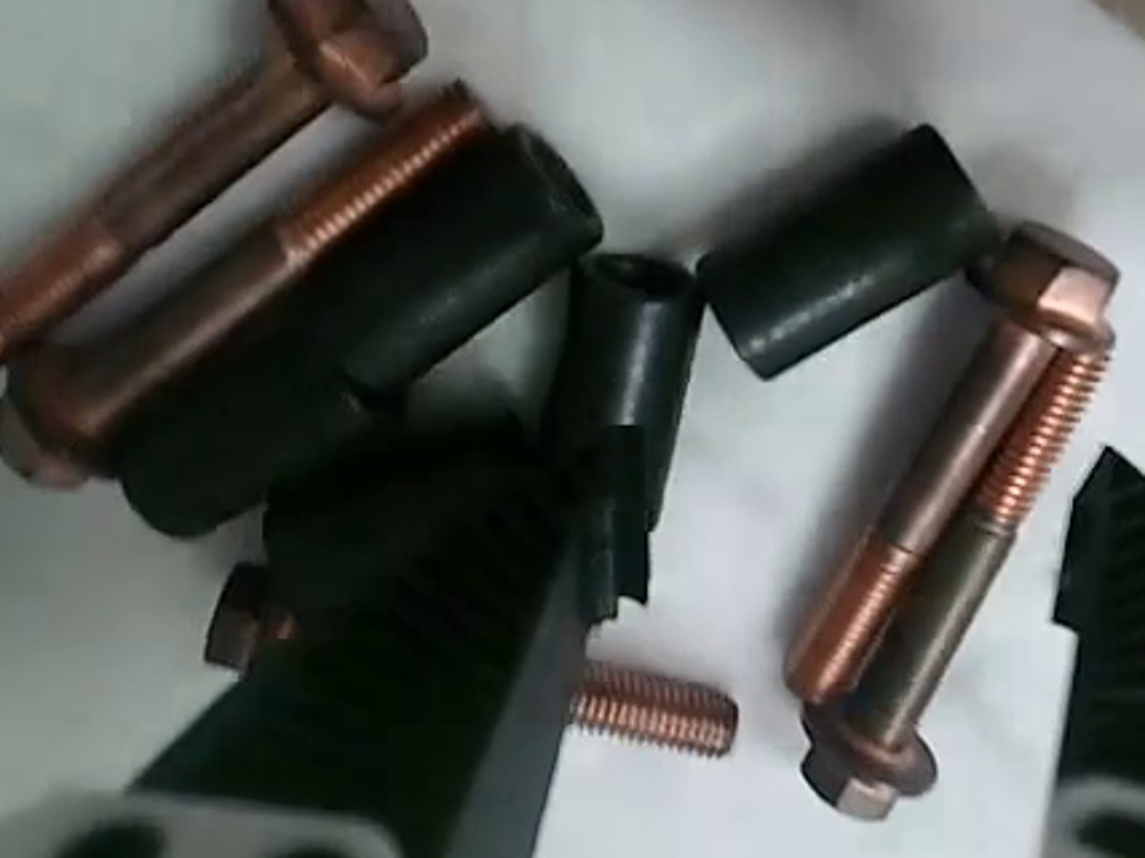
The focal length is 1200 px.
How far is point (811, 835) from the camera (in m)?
0.182
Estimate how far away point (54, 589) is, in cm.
17.1
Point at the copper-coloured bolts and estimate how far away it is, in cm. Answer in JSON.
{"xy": [945, 458], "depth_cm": 15.3}
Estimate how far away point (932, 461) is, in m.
0.154
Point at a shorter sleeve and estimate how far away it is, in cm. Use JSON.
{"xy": [849, 249], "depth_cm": 13.7}
